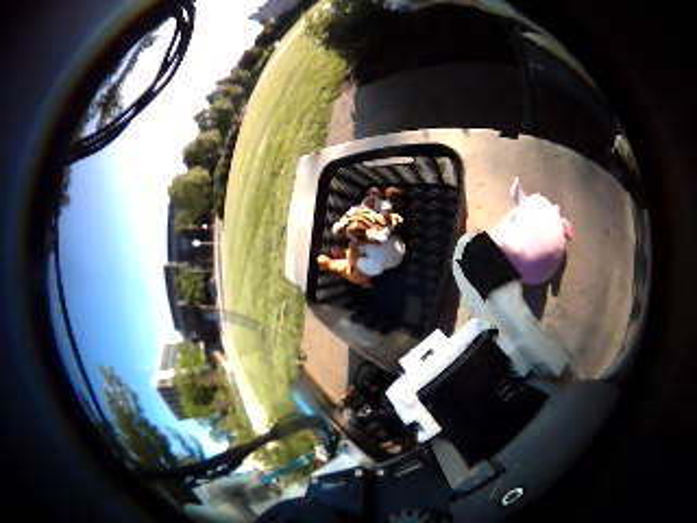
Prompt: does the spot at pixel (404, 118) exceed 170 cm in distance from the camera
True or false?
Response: False.

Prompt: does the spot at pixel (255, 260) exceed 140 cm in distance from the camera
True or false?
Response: True.

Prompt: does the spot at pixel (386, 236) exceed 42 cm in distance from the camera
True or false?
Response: False.

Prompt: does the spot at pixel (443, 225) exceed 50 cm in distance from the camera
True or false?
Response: False.

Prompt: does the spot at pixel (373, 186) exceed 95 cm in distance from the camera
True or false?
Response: False.

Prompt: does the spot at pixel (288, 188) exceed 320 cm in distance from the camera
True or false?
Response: False.

